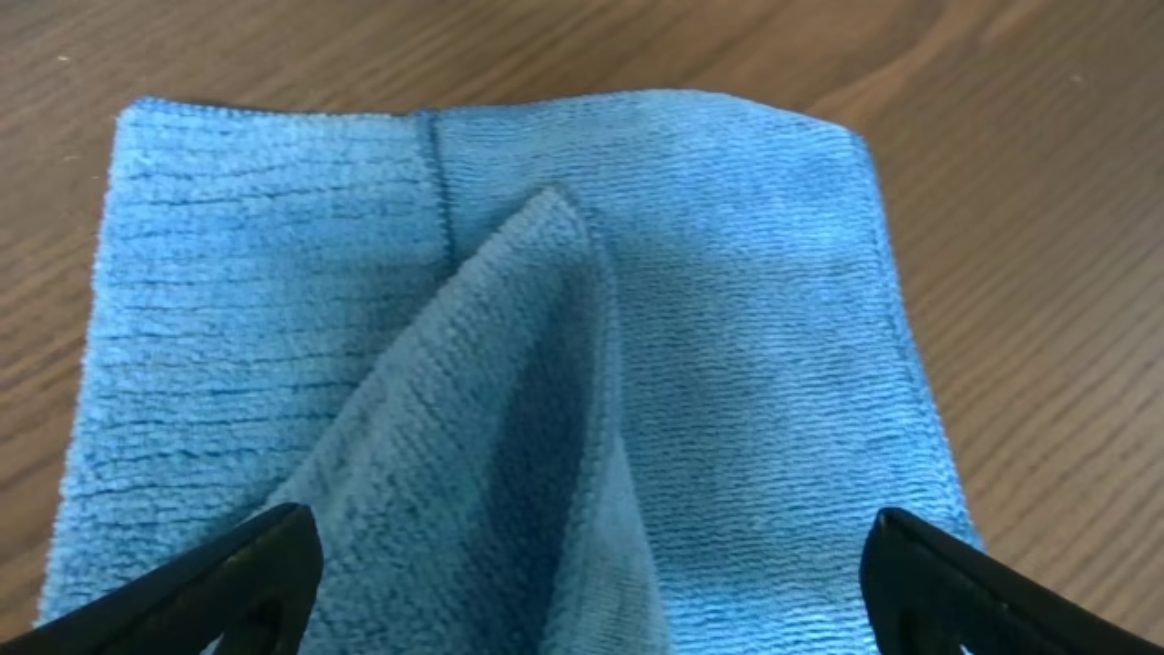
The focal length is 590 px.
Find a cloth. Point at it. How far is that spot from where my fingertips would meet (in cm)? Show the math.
Where the fingertips would meet: at (581, 537), depth ≈ 9.5 cm
Cloth: at (502, 328), depth ≈ 13.7 cm
Ahead = object depth − fingertip depth = 13.7 − 9.5 = 4.2 cm
Right of the fingertips ≈ -1.9 cm
Down from the fingertips ≈ -3.4 cm
Total distance = √(ahead² + right² + down²) = √(4.2² + (-1.9)² + (-3.4)²) = 5.7 cm
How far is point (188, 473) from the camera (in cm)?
13.6
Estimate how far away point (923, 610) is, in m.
0.080
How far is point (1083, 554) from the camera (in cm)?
14.9
